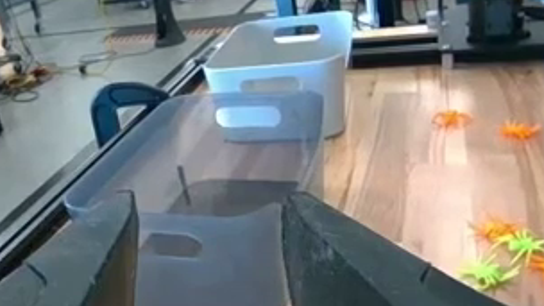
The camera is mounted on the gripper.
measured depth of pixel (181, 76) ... 78.0 centimetres.
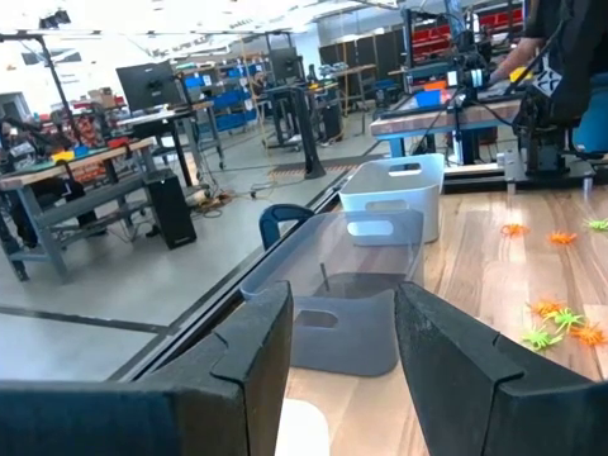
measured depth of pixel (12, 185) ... 284.2 centimetres.
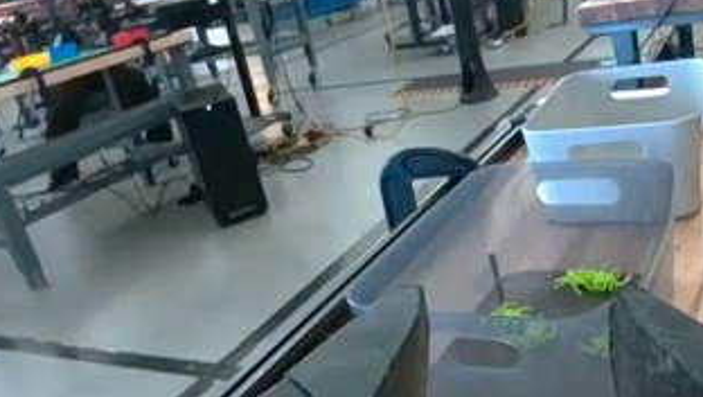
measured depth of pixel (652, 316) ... 8.8 centimetres.
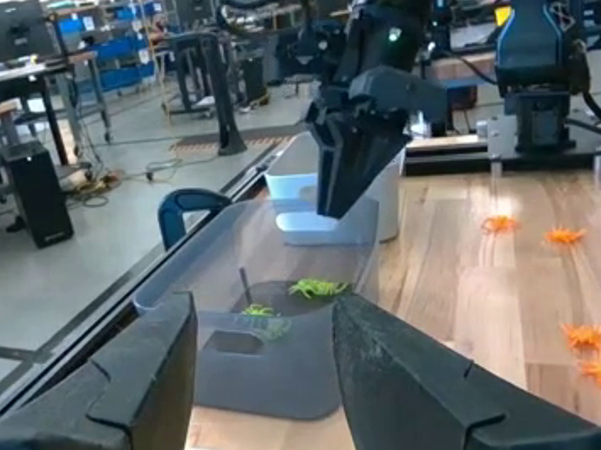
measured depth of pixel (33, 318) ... 238.4 centimetres.
